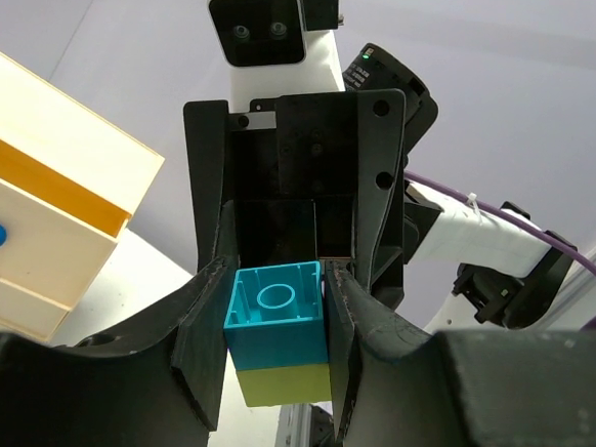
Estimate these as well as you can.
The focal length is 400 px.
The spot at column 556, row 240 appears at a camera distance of 413 millimeters.
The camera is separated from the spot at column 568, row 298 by 747 millimeters.
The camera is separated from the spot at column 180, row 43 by 736 millimeters.
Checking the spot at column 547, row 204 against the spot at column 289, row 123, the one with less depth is the spot at column 289, row 123.
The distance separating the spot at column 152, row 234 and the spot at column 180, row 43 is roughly 379 millimeters.
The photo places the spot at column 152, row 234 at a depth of 835 millimeters.
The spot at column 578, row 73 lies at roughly 702 millimeters from the camera.
